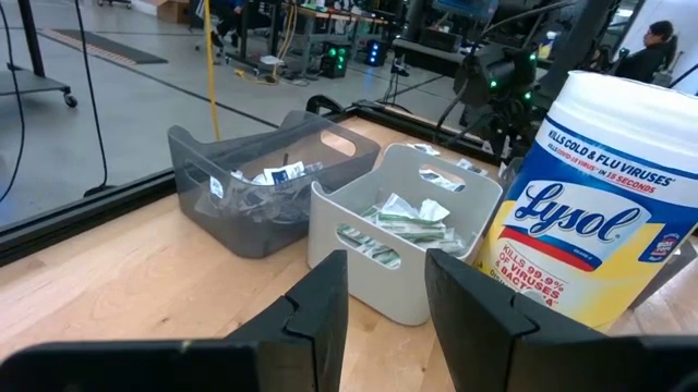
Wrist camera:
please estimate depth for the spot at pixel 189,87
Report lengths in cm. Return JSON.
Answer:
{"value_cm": 292.1}
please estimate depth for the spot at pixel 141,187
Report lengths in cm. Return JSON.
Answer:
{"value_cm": 35.1}
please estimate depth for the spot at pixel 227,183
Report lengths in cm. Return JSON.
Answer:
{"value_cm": 28.3}
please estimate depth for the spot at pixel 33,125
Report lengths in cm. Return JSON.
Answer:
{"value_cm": 192.3}
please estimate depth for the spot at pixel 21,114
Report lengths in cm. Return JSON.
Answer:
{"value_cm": 188.1}
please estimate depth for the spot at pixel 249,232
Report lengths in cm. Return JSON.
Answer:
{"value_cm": 30.1}
